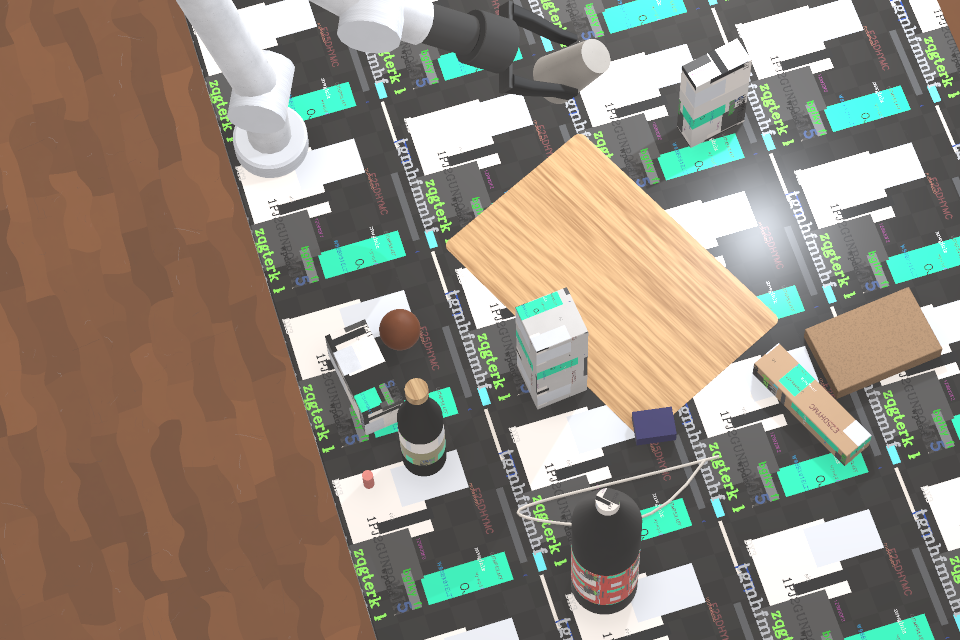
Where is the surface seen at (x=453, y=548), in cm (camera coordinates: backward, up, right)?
(-373.4, -30.3, -3.5)

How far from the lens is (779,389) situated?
12.396ft

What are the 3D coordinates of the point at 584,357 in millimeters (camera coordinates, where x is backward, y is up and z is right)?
(-3716, -50, 138)

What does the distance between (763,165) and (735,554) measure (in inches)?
22.86

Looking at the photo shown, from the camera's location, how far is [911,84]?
400.3 centimetres

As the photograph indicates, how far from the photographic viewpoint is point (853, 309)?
12.576 ft

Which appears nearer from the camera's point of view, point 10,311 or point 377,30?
point 377,30

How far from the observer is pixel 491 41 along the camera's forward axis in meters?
3.558

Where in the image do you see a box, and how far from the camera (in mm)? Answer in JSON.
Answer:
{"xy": [713, 93], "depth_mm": 3854}

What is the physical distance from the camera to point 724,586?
3.703 meters

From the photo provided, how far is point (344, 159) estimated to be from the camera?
397.7 cm

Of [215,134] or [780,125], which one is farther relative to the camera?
[215,134]

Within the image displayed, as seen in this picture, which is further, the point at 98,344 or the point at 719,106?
the point at 98,344

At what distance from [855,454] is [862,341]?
160 millimetres

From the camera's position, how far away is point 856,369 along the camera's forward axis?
3.796 metres

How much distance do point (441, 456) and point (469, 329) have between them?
20.9cm

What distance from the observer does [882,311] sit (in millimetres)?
3830

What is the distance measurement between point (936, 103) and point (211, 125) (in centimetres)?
141.6
